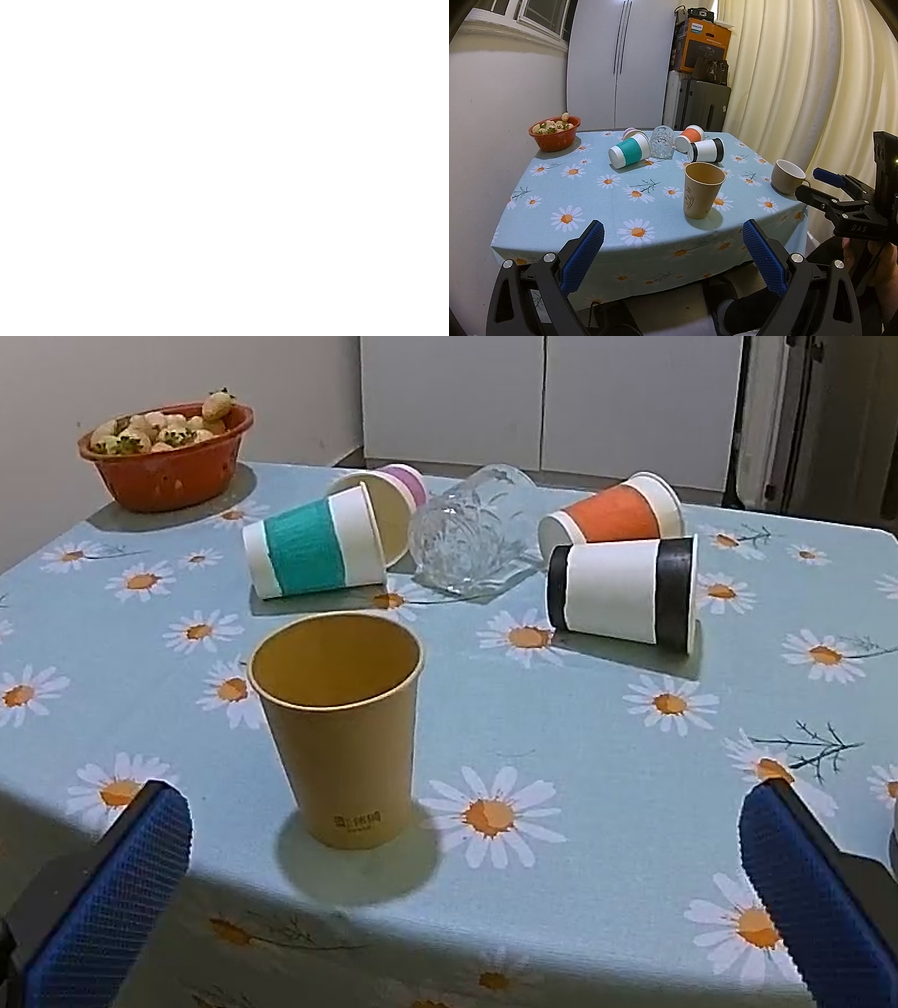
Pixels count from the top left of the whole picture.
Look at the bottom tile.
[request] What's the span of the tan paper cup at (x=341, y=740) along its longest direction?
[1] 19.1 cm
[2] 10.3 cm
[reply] 2
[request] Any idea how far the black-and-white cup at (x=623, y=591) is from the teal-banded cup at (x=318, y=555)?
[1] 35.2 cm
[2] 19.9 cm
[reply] 2
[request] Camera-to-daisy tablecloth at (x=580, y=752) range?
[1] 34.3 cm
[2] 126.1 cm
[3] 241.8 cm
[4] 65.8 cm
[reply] 1
